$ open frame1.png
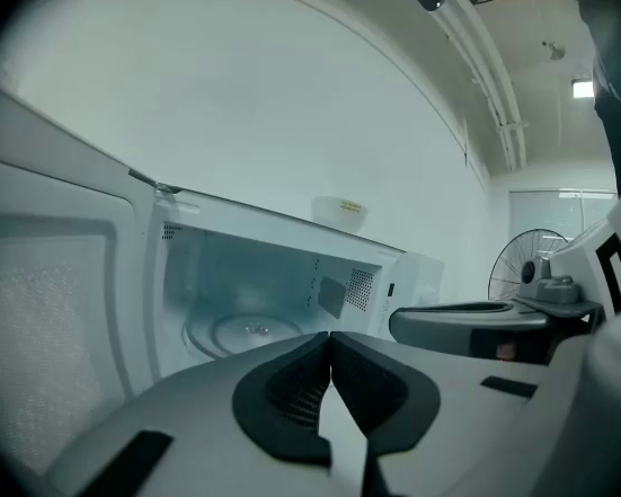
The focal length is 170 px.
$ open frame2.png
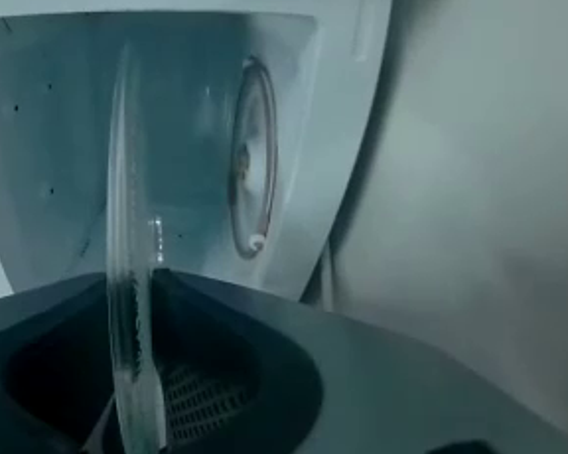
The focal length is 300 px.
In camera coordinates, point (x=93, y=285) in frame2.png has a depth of 8.6 centimetres.
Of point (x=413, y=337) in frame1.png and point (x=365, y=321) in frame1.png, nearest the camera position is point (x=413, y=337) in frame1.png.
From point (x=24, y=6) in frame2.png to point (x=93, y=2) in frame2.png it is 3.0 centimetres.
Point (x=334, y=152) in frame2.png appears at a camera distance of 15.1 centimetres.
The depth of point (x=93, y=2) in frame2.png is 6.7 centimetres.
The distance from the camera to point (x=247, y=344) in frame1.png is 26.4 centimetres.
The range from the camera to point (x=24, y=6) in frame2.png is 5.8 centimetres.
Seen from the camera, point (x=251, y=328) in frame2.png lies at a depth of 8.2 centimetres.
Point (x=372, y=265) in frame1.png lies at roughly 26.1 centimetres from the camera.
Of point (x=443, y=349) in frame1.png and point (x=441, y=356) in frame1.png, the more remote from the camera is point (x=443, y=349) in frame1.png.
